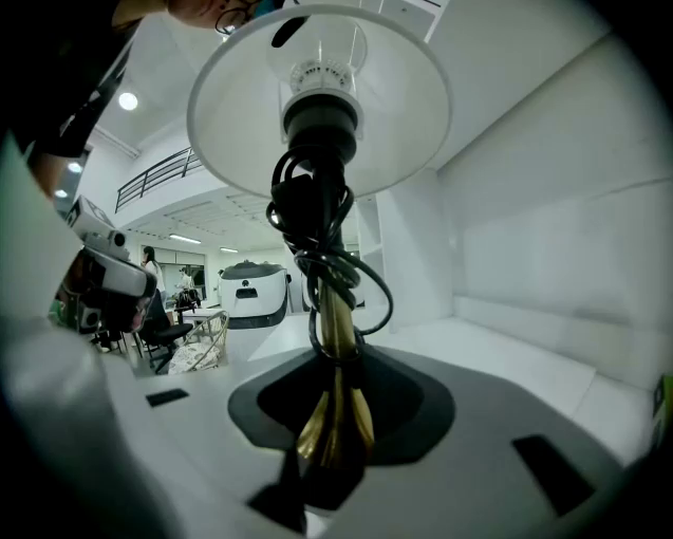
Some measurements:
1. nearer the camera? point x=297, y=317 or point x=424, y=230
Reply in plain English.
Closer: point x=424, y=230
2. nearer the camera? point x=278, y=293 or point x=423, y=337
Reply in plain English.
Closer: point x=423, y=337
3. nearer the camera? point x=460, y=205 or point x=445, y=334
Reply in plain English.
Closer: point x=445, y=334
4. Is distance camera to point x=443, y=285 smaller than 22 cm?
no
